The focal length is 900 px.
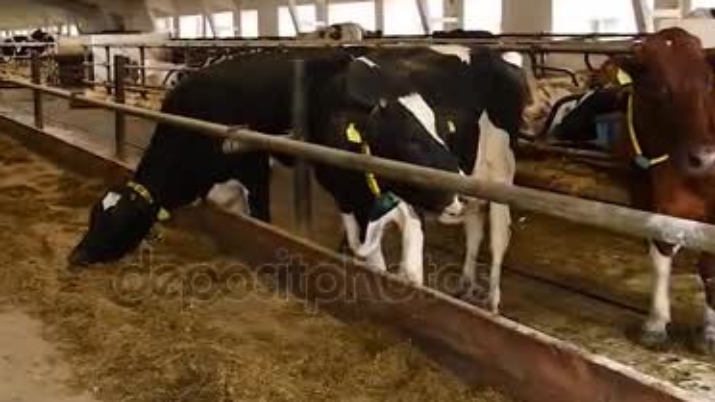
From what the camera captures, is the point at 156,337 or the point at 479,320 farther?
the point at 156,337

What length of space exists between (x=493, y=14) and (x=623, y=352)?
1400 centimetres

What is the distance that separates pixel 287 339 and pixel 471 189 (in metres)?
1.17

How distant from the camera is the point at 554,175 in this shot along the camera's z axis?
5.67 m

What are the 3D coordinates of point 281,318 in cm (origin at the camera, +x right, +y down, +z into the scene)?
(-32, 49, 375)

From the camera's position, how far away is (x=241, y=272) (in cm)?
436

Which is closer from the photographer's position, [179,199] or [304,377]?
[304,377]

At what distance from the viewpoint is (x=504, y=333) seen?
285 cm

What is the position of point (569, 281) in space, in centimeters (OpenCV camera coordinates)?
(108, 41, 469)

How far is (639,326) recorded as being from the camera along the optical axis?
13.2ft

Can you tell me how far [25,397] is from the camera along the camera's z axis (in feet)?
9.85

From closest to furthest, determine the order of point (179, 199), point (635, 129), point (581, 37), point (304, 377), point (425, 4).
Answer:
point (304, 377) < point (635, 129) < point (179, 199) < point (581, 37) < point (425, 4)

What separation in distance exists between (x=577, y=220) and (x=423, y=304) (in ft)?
3.19

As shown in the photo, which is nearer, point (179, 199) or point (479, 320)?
point (479, 320)

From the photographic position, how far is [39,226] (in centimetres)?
552

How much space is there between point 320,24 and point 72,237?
57.0 ft

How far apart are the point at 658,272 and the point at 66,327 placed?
243 cm

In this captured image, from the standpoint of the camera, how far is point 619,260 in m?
5.04

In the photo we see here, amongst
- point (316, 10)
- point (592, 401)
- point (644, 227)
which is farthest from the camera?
point (316, 10)

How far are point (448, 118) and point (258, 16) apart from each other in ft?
69.9

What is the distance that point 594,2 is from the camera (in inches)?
588

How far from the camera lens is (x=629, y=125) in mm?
3925

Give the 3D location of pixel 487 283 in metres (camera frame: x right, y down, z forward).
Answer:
(0.65, 0.41, 4.59)
